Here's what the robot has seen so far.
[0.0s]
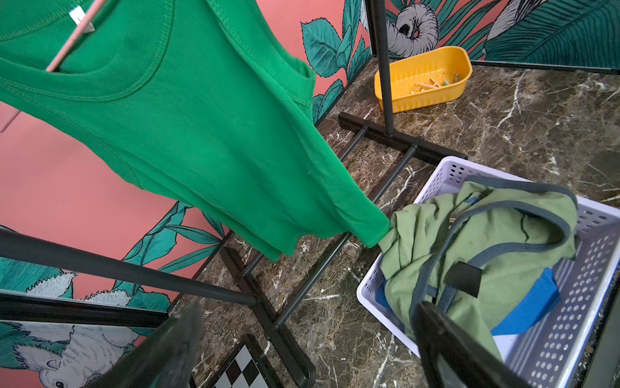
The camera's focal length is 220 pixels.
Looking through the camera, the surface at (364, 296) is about 409 mm away.
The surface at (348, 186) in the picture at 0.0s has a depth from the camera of 282 mm.
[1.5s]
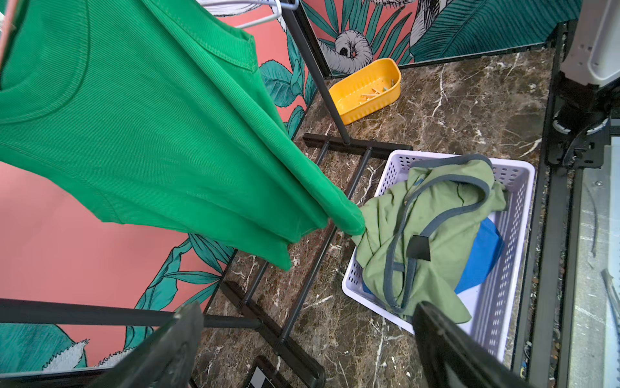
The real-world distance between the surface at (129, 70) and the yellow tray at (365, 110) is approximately 661 mm.
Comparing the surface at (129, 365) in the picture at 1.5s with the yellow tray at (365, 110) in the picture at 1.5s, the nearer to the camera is the surface at (129, 365) in the picture at 1.5s.
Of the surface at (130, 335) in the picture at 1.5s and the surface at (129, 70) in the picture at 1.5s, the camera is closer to the surface at (129, 70) in the picture at 1.5s.
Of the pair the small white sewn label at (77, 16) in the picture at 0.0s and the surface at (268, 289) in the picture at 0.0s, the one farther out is the surface at (268, 289) in the picture at 0.0s.
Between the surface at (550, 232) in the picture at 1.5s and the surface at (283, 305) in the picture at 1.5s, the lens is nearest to the surface at (550, 232) in the picture at 1.5s.
